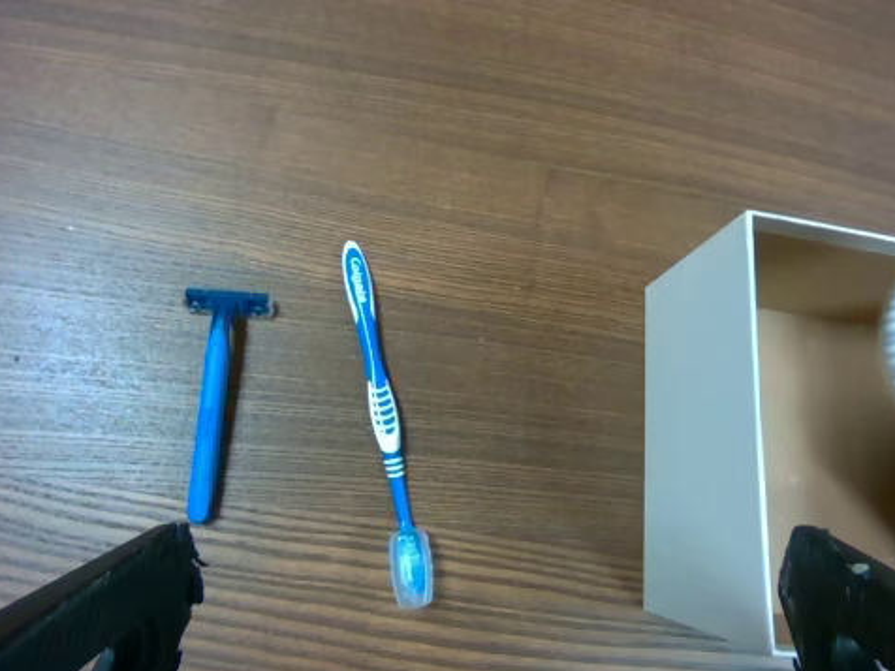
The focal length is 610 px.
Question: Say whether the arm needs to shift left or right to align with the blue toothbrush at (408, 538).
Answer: Left

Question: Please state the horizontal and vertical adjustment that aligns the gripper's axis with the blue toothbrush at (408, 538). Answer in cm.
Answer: 3.8 cm left; 13.9 cm down

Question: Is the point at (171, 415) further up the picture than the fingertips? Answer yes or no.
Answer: Yes

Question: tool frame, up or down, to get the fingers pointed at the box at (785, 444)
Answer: Down

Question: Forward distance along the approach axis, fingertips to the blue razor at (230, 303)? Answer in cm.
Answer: 20.9 cm

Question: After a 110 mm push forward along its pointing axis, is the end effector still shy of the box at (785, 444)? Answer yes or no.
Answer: Yes

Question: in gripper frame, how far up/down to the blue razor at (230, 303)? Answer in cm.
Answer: 4.5 cm down

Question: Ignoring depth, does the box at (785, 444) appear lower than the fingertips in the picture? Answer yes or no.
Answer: No

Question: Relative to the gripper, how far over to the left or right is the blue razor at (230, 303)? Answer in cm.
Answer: 13.0 cm left

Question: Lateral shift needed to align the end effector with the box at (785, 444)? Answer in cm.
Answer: 17.5 cm right

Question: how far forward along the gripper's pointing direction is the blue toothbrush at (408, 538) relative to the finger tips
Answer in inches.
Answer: 5.8 in

